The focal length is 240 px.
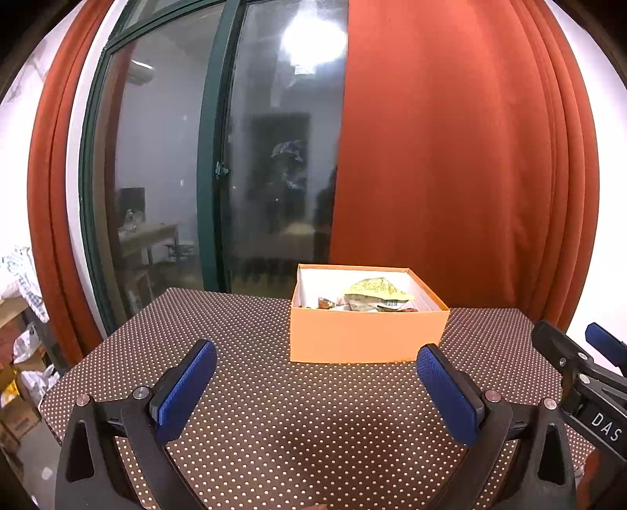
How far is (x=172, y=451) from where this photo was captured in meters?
0.201

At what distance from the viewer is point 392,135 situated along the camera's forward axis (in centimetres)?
46.4

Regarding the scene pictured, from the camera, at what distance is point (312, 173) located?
0.704 m

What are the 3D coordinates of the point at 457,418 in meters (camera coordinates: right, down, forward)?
(0.050, 0.052, 0.063)

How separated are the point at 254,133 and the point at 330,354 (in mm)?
682

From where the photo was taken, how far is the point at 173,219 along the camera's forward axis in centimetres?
80.2

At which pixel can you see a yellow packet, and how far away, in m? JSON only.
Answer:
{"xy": [374, 291], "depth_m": 0.457}

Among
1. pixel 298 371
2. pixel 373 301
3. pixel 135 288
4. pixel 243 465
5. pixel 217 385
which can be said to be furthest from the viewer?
pixel 135 288

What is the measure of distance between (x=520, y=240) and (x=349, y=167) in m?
0.542

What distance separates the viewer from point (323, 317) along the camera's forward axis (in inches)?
14.53

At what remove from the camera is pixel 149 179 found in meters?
0.742

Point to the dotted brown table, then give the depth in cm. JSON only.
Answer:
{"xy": [274, 392], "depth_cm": 33.3}

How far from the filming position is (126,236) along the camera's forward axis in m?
0.877

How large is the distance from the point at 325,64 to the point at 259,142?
346 mm

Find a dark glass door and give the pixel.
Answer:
(219, 177)

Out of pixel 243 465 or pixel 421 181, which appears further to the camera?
pixel 421 181

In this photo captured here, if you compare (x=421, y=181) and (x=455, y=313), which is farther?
(x=455, y=313)

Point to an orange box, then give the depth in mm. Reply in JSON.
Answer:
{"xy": [364, 336], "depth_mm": 380}

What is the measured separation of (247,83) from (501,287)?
1038mm

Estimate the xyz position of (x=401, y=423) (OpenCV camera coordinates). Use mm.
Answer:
(121, 216, 279)

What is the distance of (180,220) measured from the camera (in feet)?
2.615
